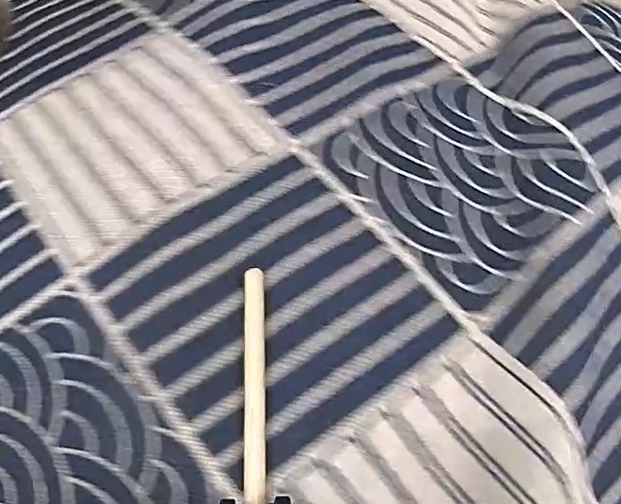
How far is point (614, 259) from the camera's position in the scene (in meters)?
0.162

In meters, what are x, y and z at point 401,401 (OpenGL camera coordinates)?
(0.022, -0.035, -0.135)

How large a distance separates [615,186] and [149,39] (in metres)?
0.168

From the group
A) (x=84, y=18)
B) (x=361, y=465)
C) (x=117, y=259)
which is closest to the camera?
(x=361, y=465)

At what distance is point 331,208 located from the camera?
16.2 cm

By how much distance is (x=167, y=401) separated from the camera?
0.429 feet

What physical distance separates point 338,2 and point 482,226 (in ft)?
0.355

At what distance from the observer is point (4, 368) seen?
0.432 feet

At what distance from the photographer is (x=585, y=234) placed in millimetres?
165

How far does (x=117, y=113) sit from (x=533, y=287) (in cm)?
13.6

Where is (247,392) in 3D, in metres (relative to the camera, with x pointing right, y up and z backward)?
(-0.015, -0.033, -0.134)

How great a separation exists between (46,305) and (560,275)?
5.61 inches

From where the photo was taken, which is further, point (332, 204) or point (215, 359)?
point (332, 204)

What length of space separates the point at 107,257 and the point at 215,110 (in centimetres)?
6.0

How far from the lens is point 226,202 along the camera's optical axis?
16.0 centimetres

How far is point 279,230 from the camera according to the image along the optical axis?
157mm

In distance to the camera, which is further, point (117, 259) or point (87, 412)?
point (117, 259)

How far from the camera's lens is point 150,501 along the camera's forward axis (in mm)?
119

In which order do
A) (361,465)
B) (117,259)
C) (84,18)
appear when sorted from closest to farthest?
(361,465) → (117,259) → (84,18)

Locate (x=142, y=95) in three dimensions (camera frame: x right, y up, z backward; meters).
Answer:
(-0.053, 0.053, -0.181)

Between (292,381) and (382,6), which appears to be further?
(382,6)

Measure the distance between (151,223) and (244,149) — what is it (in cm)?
3.6

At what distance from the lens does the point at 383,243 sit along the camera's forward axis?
0.157 m
